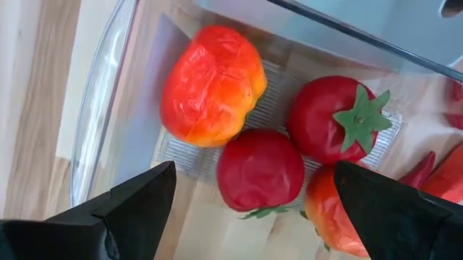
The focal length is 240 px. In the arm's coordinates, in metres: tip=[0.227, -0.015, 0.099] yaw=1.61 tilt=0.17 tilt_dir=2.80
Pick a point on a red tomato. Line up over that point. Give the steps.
Red tomato: pixel (261, 162)
Where the gripper would land: (244, 146)
Offset right in the image ≈ 0.011 m
Offset up in the image ≈ -0.009 m
Image right, in the arm's axes = (cos(yaw), sin(yaw)) = (cos(1.61), sin(1.61)) = (-0.039, 0.999)
Image up, in the arm's axes = (-sin(yaw), cos(yaw)) = (-0.999, -0.039)
Move = offset right · image right + offset up · image up = 0.011 · (-0.039, 0.999) + (-0.009) · (-0.999, -0.039) = (0.009, 0.011) m
Goal = tip + move = (0.227, -0.015) + (0.009, 0.011) = (0.236, -0.004) m
Distance to move = √(0.009² + 0.011²) = 0.014 m
Lined up before moving (within 0.02 m)? 0.014 < 0.02, so yes
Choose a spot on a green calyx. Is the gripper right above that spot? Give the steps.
Green calyx: pixel (362, 121)
Where the gripper would land: (244, 146)
Offset right in the image ≈ 0.074 m
Offset up in the image ≈ 0.018 m
Image right, in the arm's axes = (cos(yaw), sin(yaw)) = (cos(1.61), sin(1.61)) = (-0.039, 0.999)
Image up, in the arm's axes = (-sin(yaw), cos(yaw)) = (-0.999, -0.039)
Move = offset right · image right + offset up · image up = 0.074 · (-0.039, 0.999) + 0.018 · (-0.999, -0.039) = (-0.021, 0.073) m
Goal = tip + move = (0.227, -0.015) + (-0.021, 0.073) = (0.206, 0.058) m
Distance to move = √((-0.021)² + 0.073²) = 0.076 m
Lined up (within 0.02 m)? 0.076 ≥ 0.02, so no
